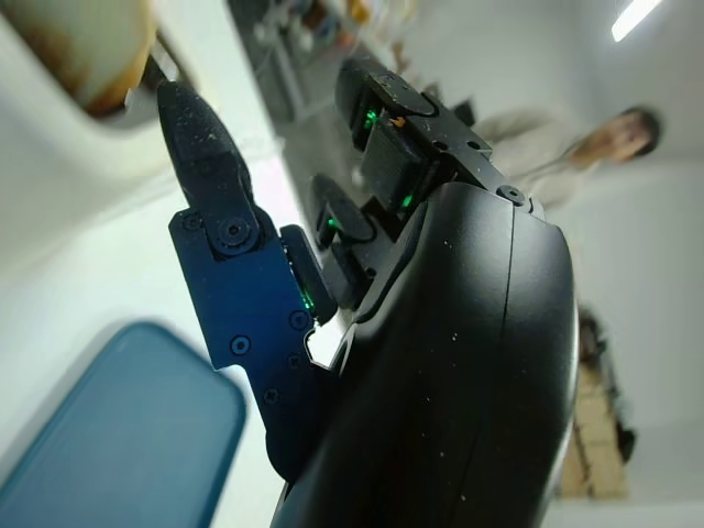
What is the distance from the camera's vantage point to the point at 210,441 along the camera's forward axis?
317 mm

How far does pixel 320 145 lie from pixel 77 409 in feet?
8.056

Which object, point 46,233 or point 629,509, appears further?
point 629,509

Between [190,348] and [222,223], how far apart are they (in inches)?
11.73

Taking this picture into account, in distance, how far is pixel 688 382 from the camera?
2576mm

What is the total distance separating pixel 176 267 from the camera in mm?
344

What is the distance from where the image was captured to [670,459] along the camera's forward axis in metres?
2.483

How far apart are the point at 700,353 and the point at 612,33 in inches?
109.61

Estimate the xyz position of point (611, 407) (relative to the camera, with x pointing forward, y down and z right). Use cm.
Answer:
(239.6, 110.0, 199.5)

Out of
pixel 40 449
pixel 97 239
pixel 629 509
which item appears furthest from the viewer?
pixel 629 509

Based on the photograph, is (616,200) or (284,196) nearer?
(284,196)

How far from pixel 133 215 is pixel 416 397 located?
1.119 feet

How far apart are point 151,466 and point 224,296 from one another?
0.928ft

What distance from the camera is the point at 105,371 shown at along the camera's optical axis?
0.838ft

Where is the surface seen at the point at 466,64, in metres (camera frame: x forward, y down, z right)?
(3.332, -1.964, 1.280)

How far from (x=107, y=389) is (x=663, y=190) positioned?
381.9 centimetres

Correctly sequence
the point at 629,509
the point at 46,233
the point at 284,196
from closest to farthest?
the point at 46,233
the point at 284,196
the point at 629,509

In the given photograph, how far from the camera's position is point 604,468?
2.376 meters

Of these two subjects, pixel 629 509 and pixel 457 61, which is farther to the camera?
pixel 457 61

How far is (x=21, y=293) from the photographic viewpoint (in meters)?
0.224

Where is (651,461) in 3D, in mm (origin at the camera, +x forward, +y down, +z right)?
(2524, 1616, 2477)

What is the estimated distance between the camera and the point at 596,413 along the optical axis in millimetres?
2381

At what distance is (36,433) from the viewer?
0.211 metres
